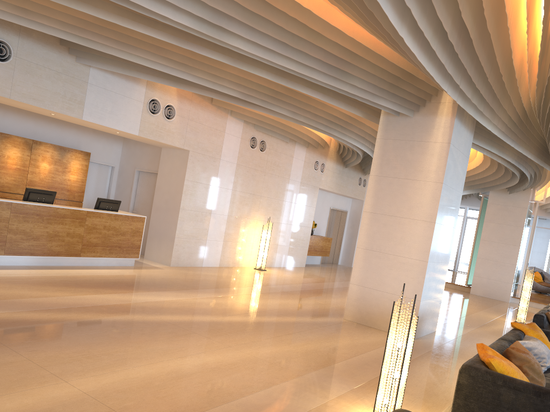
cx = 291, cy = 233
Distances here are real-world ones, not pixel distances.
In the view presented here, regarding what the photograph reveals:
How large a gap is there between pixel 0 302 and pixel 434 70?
580 centimetres

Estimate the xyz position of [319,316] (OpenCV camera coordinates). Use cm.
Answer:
(48, 140, 801)

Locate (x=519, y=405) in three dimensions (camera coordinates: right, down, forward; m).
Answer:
(1.84, 1.39, 3.84)

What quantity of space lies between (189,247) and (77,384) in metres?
7.27

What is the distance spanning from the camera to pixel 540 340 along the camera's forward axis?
5865 millimetres

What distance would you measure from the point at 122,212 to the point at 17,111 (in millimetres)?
2931

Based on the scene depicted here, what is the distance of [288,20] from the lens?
561 cm

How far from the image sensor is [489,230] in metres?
16.0

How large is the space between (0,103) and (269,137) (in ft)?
20.1

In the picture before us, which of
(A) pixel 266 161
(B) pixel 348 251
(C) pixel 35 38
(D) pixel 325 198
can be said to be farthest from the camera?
(B) pixel 348 251

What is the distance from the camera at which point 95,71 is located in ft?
27.3

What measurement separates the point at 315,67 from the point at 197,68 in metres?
2.42

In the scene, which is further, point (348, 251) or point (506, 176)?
point (348, 251)

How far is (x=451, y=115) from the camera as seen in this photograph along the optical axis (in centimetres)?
738

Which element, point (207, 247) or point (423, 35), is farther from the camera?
point (207, 247)

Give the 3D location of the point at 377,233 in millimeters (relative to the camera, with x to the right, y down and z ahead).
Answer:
(1437, 3, 7926)

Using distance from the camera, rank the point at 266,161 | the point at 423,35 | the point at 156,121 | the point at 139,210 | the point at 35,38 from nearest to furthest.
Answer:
the point at 423,35 < the point at 35,38 < the point at 156,121 < the point at 139,210 < the point at 266,161

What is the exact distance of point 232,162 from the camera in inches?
460

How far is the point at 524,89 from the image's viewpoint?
7.19 m

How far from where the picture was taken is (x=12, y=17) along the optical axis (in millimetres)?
6378

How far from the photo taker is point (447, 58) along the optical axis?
5.47 metres

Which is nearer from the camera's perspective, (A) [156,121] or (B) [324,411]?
(B) [324,411]

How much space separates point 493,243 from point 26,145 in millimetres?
13802
